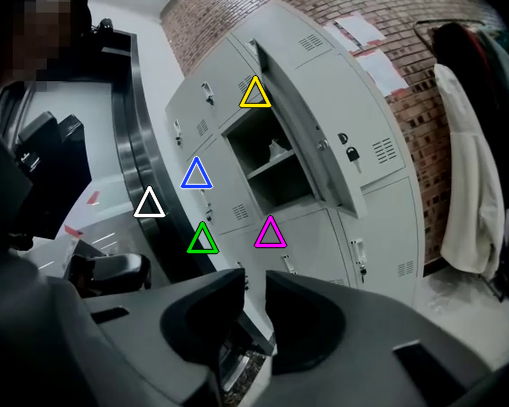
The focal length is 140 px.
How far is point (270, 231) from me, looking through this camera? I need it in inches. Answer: Around 22.8 in.
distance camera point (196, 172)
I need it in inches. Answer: Around 27.8 in.
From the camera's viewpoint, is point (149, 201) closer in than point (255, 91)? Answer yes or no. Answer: No.
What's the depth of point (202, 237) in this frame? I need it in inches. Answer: Around 28.8 in.
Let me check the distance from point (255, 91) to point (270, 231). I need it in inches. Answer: Around 22.6 in.
